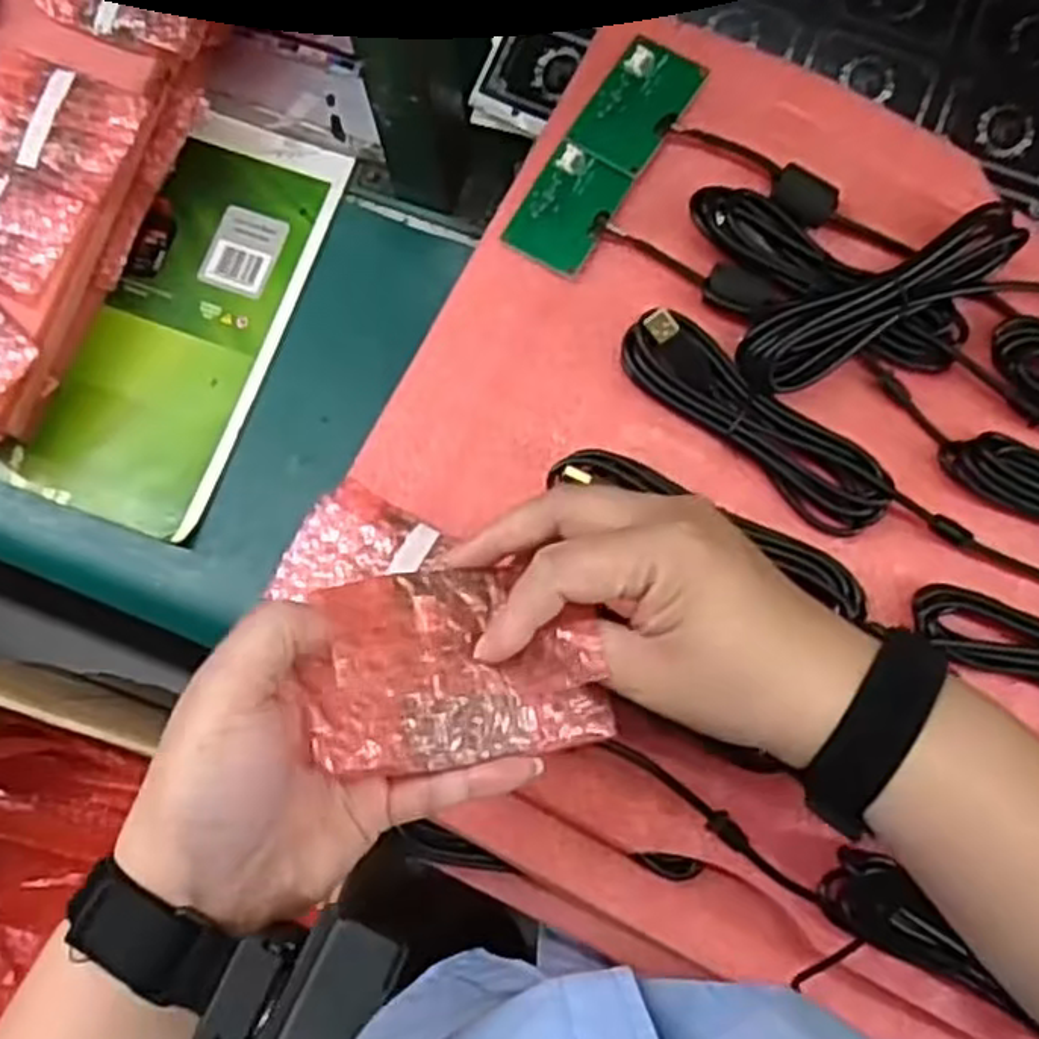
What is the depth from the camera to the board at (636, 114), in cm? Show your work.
Edges: (677, 53), (601, 159)
True span across the view ≈ 6.7 cm
Span in the image = √((677 - 601)² + (159 - 53)²) = 130 px
Focal length ≈ 980 px
Distance from the camera = focal length × true span / span in the image = 980 × 6.7 / 130 = 50.5 cm
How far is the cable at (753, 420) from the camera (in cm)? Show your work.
Edges: (632, 325), (878, 521)
True span across the view ≈ 15.1 cm
Span in the image = √((878 - 632)² + (521 - 325)²) = 315 px
Distance from the camera = focal length × true span / span in the image = 980 × 15.1 / 315 = 47.0 cm
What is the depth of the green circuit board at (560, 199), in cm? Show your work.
Edges: (598, 158), (536, 262)
True span across the view ≈ 6.2 cm
Span in the image = √((598 - 536)² + (262 - 158)²) = 121 px
Distance from the camera = focal length × true span / span in the image = 980 × 6.2 / 121 = 50.2 cm
